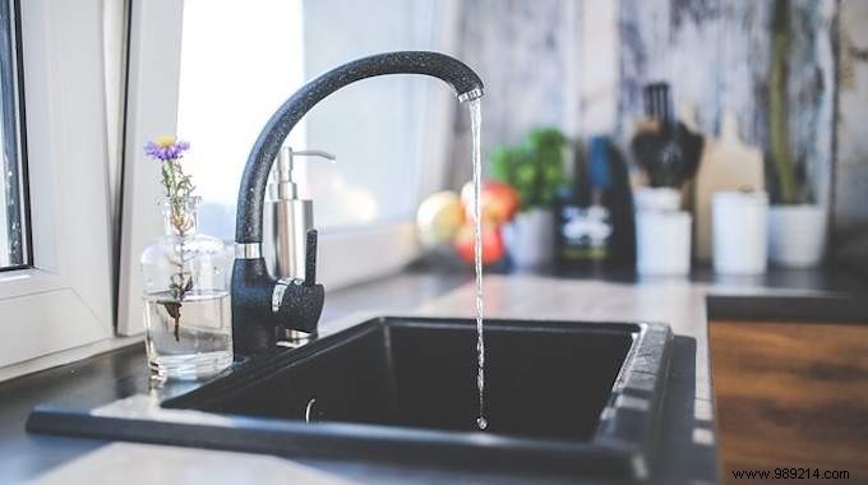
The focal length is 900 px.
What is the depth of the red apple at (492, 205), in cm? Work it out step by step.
Endpoints: (460, 197), (519, 197)
True size ≈ 14.1 cm
Size in the image = 519 − 460 = 59 px
Distance from the camera = focal length × true size ÷ size in the image = 900 × 14.1 ÷ 59 = 215.1 cm
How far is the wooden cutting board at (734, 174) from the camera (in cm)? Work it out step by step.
Endpoints: (730, 107), (700, 261)
True size ≈ 37.5 cm
Size in the image = √((730 − 700)² + (261 − 107)²) = 157 px
Distance from the camera = focal length × true size ÷ size in the image = 900 × 37.5 ÷ 157 = 215.0 cm
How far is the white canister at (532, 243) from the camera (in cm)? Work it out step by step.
Endpoints: (528, 209), (528, 270)
True size ≈ 14.7 cm
Size in the image = 270 − 209 = 61 px
Distance from the camera = focal length × true size ÷ size in the image = 900 × 14.7 ÷ 61 = 216.9 cm
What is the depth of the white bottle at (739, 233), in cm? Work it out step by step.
Endpoints: (738, 190), (738, 275)
True size ≈ 18.6 cm
Size in the image = 275 − 190 = 85 px
Distance from the camera = focal length × true size ÷ size in the image = 900 × 18.6 ÷ 85 = 196.9 cm
